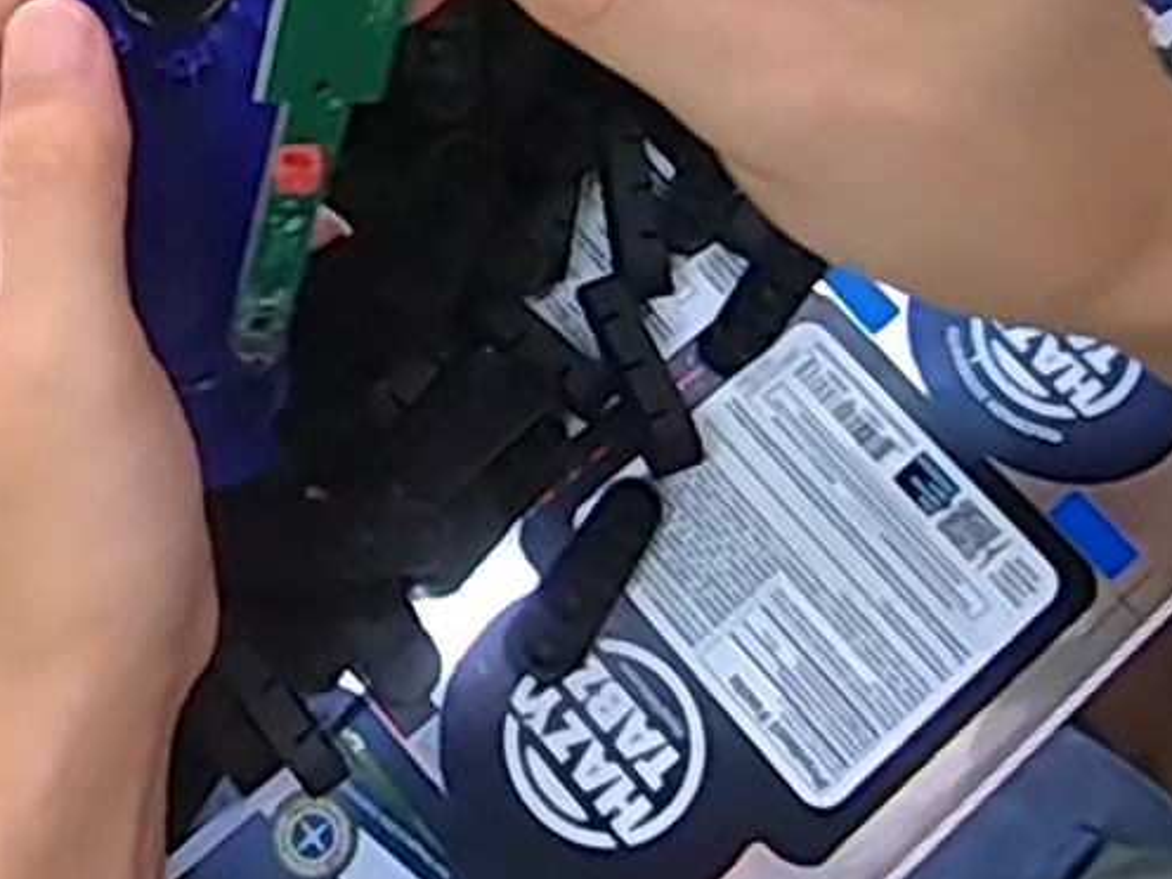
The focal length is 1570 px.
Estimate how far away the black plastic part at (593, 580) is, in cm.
35.1
